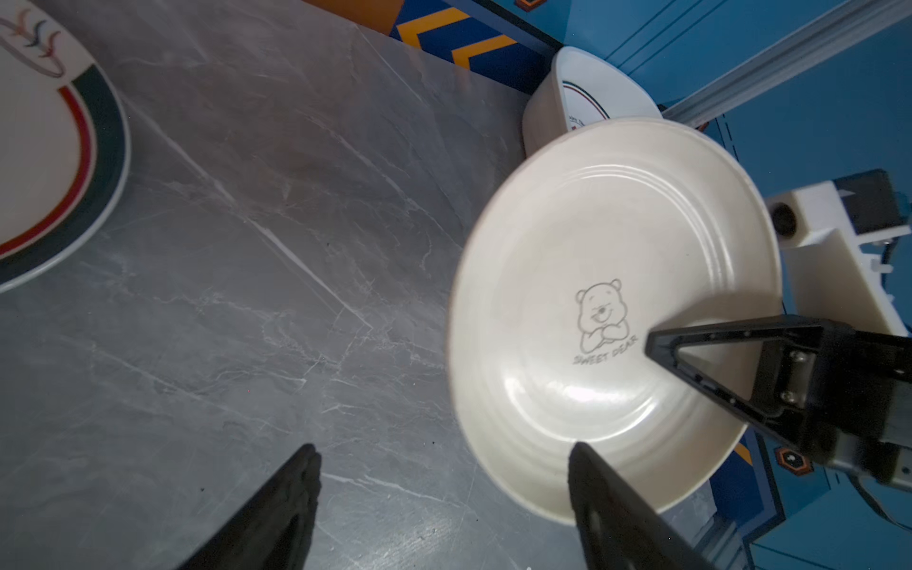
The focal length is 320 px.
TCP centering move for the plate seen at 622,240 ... 10 cm to the right / 2 cm up
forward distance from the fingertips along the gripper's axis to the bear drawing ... 10 cm
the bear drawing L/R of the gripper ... right
